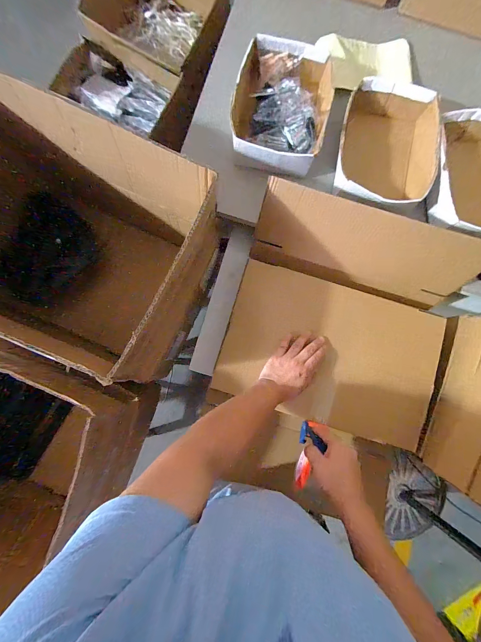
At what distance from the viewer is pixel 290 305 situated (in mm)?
699

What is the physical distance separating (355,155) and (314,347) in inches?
18.71

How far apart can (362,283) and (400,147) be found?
318 mm

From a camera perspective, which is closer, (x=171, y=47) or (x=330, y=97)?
(x=330, y=97)

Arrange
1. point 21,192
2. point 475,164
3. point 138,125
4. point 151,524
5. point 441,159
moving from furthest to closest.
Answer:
point 138,125 → point 475,164 → point 441,159 → point 21,192 → point 151,524

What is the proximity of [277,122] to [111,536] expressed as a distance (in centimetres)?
71.1

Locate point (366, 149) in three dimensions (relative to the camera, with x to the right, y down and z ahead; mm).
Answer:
(297, -403, 636)

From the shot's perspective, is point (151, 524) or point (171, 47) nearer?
point (151, 524)

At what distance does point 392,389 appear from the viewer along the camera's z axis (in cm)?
60.8

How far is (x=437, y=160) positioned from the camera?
0.540 m

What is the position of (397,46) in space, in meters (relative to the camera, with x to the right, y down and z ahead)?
(0.368, -0.642, 0.633)

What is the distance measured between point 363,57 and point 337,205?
0.411m

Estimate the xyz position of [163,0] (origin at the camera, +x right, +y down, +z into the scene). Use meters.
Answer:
(-0.236, -0.980, 0.826)

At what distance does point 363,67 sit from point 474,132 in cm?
28.3

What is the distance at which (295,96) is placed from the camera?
56.6 centimetres

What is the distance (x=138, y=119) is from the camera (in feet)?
2.479

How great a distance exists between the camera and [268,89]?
572 mm

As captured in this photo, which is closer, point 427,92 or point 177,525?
point 177,525

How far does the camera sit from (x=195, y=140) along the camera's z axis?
583 millimetres

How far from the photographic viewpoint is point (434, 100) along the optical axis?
21.73 inches

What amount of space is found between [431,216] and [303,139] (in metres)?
0.315

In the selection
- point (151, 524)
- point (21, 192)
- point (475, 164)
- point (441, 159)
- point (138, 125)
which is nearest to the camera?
point (151, 524)

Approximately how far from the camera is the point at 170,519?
25.2cm
